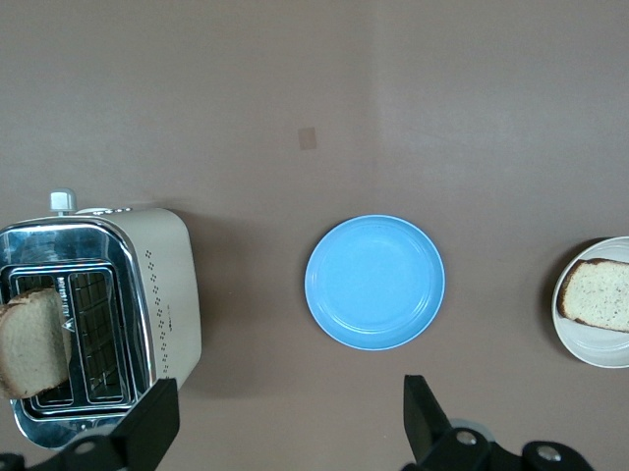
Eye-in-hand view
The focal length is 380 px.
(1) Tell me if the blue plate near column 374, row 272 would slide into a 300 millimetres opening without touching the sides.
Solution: Yes.
